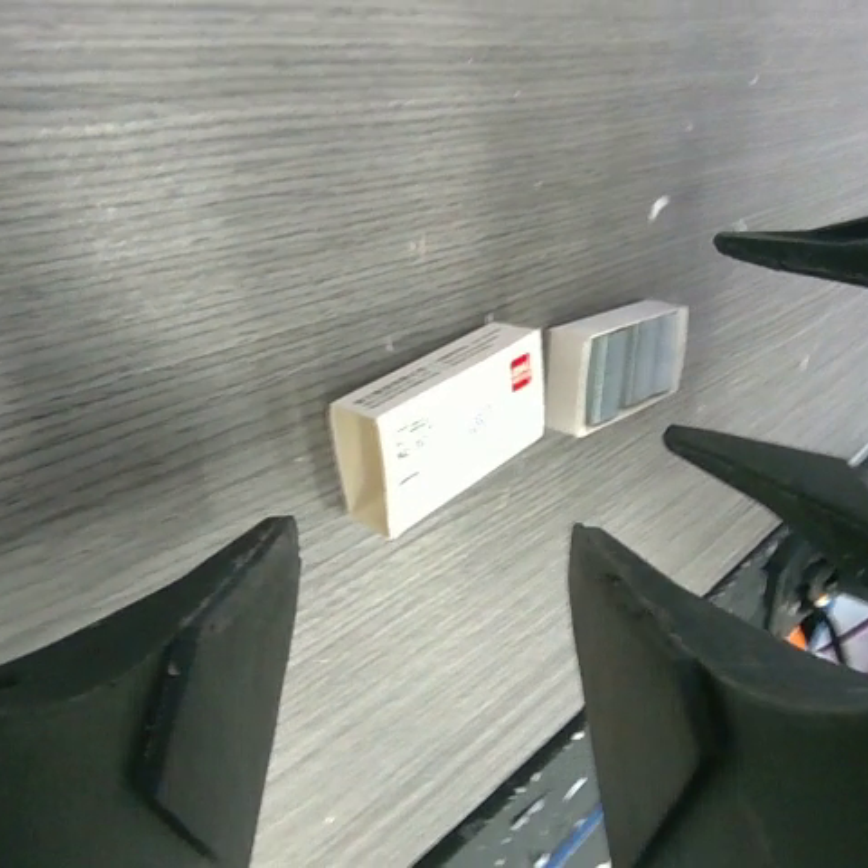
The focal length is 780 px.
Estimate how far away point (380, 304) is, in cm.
17.2
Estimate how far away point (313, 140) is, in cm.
14.8
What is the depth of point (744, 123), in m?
0.271
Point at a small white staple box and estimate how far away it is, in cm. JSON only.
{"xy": [445, 416], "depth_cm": 17.3}
